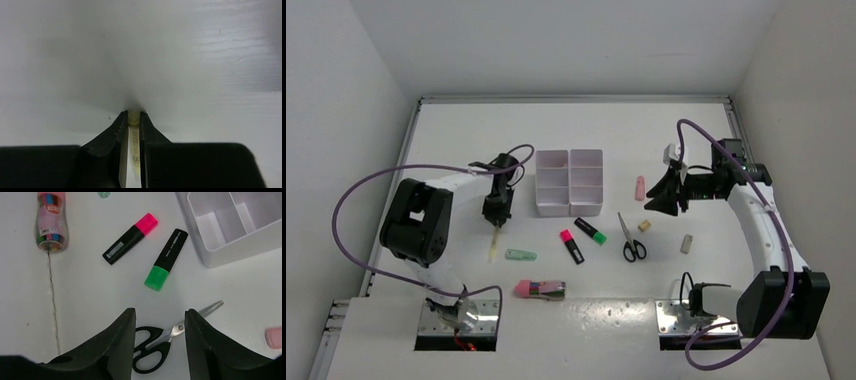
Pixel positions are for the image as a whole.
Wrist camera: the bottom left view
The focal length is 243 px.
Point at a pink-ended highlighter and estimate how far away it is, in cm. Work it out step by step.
Location: (129, 239)
Edge pixels: (105, 260), (154, 217)
Size in pixels = √((154 - 105)² + (260 - 217)²) = 65 px
Physical size ≈ 10.5 cm
Depth = focal length × physical size / size in pixels = 243 × 10.5 / 65 = 39.3 cm
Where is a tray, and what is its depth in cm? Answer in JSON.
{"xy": [227, 257], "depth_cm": 33.6}
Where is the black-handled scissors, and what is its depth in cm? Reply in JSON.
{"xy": [165, 343], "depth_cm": 33.9}
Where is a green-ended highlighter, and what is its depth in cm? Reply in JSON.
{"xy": [167, 258], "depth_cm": 36.9}
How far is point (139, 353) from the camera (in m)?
0.34
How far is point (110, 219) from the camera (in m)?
0.42
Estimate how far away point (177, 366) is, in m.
0.33
